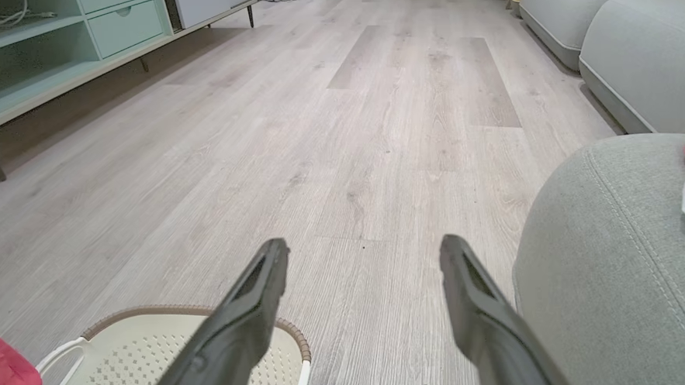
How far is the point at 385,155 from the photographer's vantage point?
3.818ft

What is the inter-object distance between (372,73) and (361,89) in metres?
0.23

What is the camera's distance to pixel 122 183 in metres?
1.11

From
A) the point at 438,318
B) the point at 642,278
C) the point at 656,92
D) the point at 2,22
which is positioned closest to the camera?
the point at 642,278

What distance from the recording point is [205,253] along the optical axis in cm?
85.2

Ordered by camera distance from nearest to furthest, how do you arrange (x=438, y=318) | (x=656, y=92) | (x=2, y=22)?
(x=438, y=318)
(x=656, y=92)
(x=2, y=22)

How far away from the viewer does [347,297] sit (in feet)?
2.38

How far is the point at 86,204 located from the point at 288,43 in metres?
1.65

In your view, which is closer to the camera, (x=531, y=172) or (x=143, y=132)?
(x=531, y=172)

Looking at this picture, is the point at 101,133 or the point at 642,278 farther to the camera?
the point at 101,133

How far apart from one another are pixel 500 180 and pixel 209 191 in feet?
2.56

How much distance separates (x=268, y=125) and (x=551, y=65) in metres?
1.40

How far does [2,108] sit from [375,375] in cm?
127.2

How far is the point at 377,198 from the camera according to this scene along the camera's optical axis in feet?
3.22

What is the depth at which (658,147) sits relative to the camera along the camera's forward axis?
15.82 inches

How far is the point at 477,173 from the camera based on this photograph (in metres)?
1.05

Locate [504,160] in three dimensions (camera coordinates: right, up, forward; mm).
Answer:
(470, 90, 1101)

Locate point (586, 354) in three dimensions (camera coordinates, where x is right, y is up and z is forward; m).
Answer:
(0.216, -0.144, 0.332)

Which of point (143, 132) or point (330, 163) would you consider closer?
point (330, 163)

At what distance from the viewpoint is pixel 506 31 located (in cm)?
241.0

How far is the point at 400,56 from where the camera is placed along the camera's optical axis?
81.03 inches

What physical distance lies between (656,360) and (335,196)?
0.79 metres

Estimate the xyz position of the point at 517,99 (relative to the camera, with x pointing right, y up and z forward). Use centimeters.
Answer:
(68.3, 36.1, 147.2)
